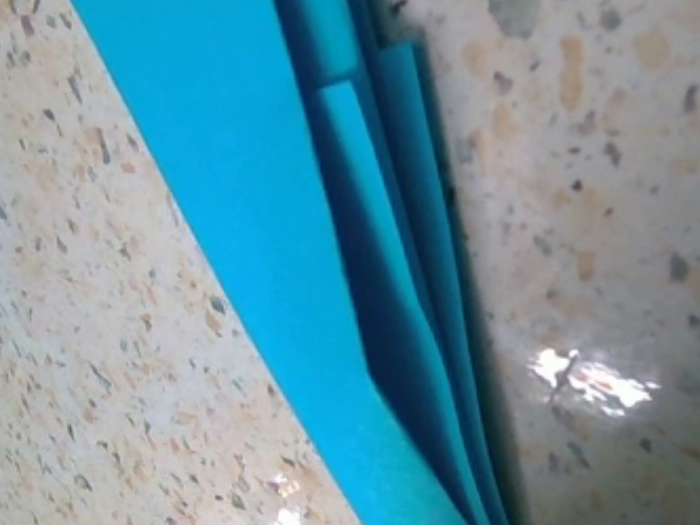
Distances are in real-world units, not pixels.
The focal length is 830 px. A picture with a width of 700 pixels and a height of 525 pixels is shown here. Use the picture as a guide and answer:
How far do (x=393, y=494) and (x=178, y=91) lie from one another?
1.93 inches

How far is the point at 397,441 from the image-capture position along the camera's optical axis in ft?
0.274

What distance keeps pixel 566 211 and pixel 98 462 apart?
0.395 feet

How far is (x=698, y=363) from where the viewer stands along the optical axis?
58 mm

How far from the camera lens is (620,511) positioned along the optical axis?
0.068m

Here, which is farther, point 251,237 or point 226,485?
point 226,485

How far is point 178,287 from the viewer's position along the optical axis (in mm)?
114

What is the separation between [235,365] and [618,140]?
0.213 feet

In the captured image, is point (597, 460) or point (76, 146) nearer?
point (597, 460)

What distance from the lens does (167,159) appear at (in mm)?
101

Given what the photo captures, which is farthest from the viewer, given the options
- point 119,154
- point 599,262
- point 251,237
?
point 119,154

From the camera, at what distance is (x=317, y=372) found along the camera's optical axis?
91 mm

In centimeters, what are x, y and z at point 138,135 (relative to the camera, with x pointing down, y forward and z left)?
(-1.5, 11.0, 2.6)

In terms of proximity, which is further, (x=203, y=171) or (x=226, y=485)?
(x=226, y=485)

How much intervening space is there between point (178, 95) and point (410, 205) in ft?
0.110

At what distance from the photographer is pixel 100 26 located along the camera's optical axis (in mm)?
104

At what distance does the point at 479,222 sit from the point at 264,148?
0.025 metres

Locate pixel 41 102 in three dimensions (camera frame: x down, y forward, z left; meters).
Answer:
(-0.022, 0.128, 0.043)

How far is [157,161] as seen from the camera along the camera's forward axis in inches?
4.06

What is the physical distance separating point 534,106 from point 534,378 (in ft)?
0.076

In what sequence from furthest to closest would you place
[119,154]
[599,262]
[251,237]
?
1. [119,154]
2. [251,237]
3. [599,262]

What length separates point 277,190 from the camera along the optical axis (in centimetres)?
8.6

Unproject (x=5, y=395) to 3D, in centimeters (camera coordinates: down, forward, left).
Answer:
(2.9, 18.6, 7.4)
